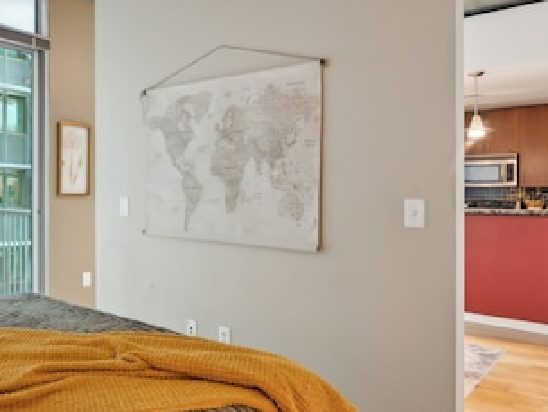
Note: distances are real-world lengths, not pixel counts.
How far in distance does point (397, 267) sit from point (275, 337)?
743 mm

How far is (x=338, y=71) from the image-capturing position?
8.13 feet

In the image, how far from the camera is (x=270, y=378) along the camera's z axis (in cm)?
140

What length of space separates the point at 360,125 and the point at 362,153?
0.13 meters

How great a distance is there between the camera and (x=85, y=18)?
4.46 metres

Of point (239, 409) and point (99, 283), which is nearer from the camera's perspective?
point (239, 409)

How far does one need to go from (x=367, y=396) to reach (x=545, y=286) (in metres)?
3.05

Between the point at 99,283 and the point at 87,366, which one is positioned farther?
the point at 99,283

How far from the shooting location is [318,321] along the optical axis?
8.46 feet

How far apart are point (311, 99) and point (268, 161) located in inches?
14.6

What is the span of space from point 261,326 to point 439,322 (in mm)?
886

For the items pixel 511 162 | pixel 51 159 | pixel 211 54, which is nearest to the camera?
pixel 211 54

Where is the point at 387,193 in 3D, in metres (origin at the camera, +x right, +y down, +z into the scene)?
(0.46, -0.06, 2.38)

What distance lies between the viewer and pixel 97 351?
145cm

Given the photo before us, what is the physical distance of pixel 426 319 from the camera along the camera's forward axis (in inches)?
90.4

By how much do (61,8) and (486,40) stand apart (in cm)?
373

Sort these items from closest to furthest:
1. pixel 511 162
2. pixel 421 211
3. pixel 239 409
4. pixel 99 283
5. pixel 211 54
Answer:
pixel 239 409
pixel 421 211
pixel 211 54
pixel 99 283
pixel 511 162

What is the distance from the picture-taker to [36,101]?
4130 millimetres

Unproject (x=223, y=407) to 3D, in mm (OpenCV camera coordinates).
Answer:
(-129, 489, 1289)

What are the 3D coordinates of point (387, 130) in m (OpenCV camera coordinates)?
(0.46, -0.32, 2.37)

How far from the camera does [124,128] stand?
3344 mm

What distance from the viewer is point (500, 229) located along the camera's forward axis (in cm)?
508

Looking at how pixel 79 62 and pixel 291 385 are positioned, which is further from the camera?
pixel 79 62
